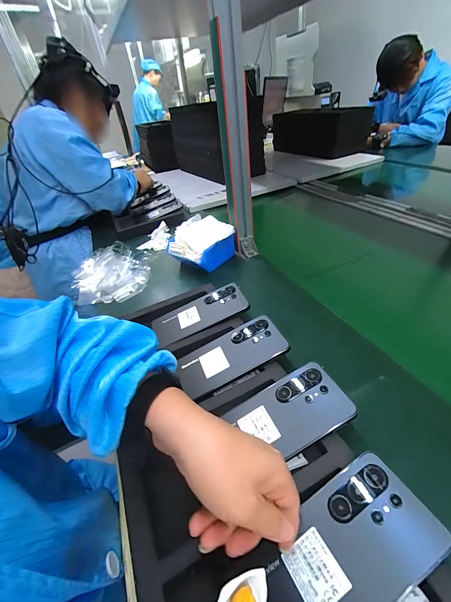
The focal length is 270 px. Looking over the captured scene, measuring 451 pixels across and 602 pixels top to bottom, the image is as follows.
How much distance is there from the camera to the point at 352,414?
27.6 centimetres

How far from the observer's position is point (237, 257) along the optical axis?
0.66 m

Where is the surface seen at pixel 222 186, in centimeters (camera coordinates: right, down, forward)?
(-1.5, -49.7, 116.4)

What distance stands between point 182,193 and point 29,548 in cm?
117.8

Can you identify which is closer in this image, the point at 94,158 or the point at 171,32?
the point at 94,158

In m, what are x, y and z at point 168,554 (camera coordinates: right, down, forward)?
(-0.049, 0.219, 0.232)

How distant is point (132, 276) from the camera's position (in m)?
0.65

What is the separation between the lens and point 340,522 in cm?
22.3

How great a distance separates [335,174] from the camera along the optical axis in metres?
1.16

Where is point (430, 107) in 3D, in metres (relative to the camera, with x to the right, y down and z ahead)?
(1.083, -1.022, 1.412)

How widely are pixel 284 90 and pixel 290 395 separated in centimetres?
254.8

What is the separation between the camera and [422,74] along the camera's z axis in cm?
141.7

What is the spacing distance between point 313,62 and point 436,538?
2.52 m

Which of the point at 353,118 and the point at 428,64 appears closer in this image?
the point at 353,118

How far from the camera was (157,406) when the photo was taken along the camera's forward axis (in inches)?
8.29

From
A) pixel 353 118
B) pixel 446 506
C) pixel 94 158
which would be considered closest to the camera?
pixel 446 506

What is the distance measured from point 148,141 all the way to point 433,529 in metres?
1.85

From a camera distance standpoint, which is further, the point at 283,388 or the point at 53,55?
the point at 53,55

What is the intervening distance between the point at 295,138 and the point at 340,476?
1611 millimetres

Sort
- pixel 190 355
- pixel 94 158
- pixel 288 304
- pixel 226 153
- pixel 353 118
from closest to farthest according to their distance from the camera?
pixel 190 355 → pixel 288 304 → pixel 226 153 → pixel 94 158 → pixel 353 118

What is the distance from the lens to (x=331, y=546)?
21.5 cm

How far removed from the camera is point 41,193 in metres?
0.88

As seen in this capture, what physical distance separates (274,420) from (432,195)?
1.80 meters
